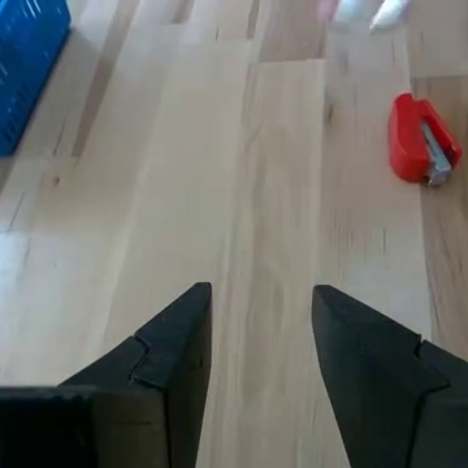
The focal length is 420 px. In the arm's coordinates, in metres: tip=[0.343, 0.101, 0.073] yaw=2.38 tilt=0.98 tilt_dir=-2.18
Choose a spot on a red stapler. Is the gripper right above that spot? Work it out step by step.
Red stapler: at (419, 139)
Going straight down, the gripper lands at: (290, 386)
Offset right in the image ~ 0.068 m
Offset up in the image ~ 0.097 m
Image right, in the arm's axes = (cos(yaw), sin(yaw)) = (cos(2.38), sin(2.38)) = (-0.724, 0.690)
Image up, in the arm's axes = (-sin(yaw), cos(yaw)) = (-0.690, -0.724)
Move = offset right * image right + offset up * image up = 0.068 * (-0.724, 0.690) + 0.097 * (-0.690, -0.724) = (-0.116, -0.023) m
New position = tip + move = (0.343, 0.101) + (-0.116, -0.023) = (0.227, 0.078) m
Length of the move = sqrt((-0.116)**2 + (-0.023)**2) = 0.118 m
Lined up (within 0.02 m)? 0.118 >= 0.02, so no
